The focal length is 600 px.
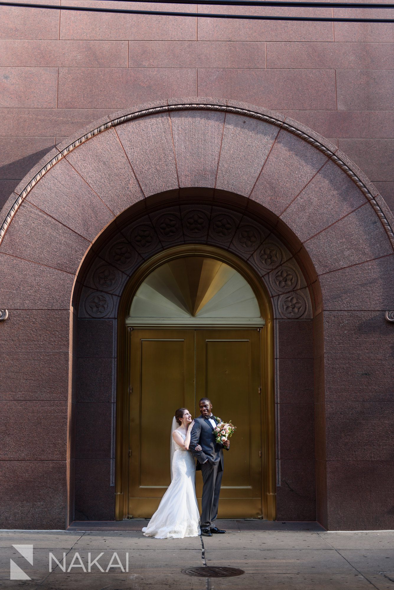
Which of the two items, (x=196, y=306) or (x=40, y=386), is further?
(x=196, y=306)

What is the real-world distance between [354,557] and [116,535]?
3711 mm

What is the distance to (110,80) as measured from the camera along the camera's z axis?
36.8 feet

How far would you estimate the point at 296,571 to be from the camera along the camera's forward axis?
23.8 feet

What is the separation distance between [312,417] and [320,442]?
64 cm

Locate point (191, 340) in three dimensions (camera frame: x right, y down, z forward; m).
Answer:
(-0.10, 0.87, 11.55)

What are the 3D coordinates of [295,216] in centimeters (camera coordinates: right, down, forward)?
(175, -138, 1061)

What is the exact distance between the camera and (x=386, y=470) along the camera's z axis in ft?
32.2

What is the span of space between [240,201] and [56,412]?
492 centimetres

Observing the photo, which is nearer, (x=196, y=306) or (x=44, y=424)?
(x=44, y=424)

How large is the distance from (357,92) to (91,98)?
4.98 m

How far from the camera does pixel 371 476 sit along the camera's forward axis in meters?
9.81

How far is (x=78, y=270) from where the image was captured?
1037 cm

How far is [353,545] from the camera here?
8773mm

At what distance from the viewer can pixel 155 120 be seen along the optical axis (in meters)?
10.7

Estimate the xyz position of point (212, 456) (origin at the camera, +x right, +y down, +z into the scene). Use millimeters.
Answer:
(259, 2680, 9969)

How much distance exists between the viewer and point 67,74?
1120 cm

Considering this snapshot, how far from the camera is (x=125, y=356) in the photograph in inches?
449

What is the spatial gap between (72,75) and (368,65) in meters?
5.58

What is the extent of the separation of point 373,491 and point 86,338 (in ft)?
18.5
